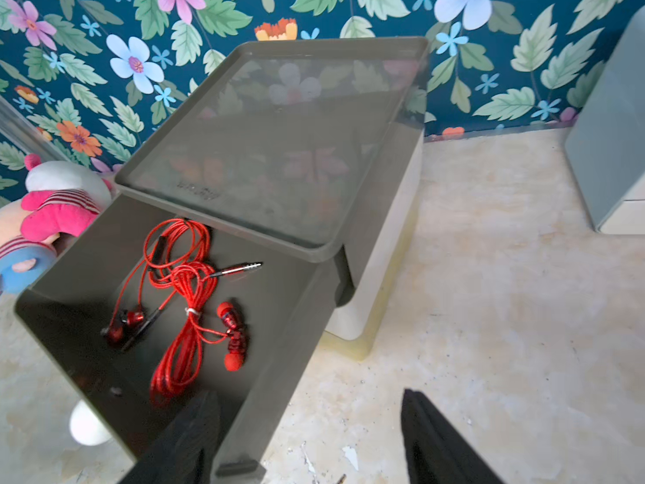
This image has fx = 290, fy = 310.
What is the depth value of point <141, 362> (centimetres)? Answer in JSON. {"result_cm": 19.8}
camera to point <212, 361> distance pls
Measure in centimetres. Answer in JSON. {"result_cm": 19.2}
Give me the range from the camera to point <257, 183>. Measure in centimetres. Answer in JSON. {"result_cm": 19.3}
When you look at this photo, can you tell me which of the two, point <293, 461> or point <82, 119>, is positioned farther away from the camera that took it? Answer in JSON. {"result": "point <82, 119>"}
Range to point <219, 394> (centimetres)? Answer in JSON. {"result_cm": 18.0}
Quick one: depth of point <493, 257> (centimetres)? Answer in JSON. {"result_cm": 36.3}
